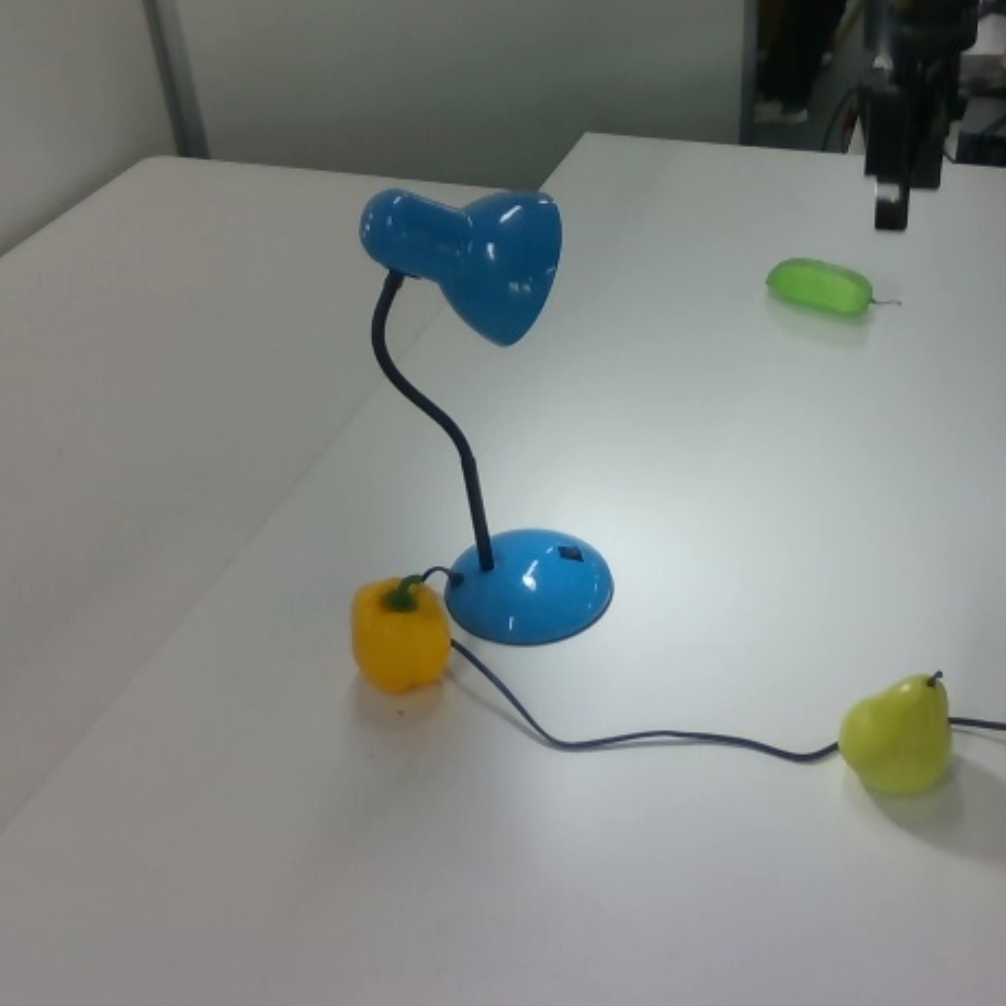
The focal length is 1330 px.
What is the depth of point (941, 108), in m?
0.942
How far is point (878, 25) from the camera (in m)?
0.881
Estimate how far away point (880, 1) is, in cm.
87.2
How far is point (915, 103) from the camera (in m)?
0.889
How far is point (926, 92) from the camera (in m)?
0.902
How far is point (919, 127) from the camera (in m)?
0.898
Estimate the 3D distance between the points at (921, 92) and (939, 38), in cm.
3.8
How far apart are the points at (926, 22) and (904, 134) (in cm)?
7.2
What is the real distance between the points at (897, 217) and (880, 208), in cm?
1.3
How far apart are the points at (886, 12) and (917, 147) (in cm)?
9.0
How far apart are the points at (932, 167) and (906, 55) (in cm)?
12.9
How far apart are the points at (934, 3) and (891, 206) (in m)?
0.132
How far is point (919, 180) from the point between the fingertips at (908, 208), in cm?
4.4
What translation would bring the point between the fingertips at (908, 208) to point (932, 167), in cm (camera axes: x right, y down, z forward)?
2.3, -3.5, 2.1
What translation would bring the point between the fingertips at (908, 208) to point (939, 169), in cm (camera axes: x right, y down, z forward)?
2.8, -3.3, 2.0
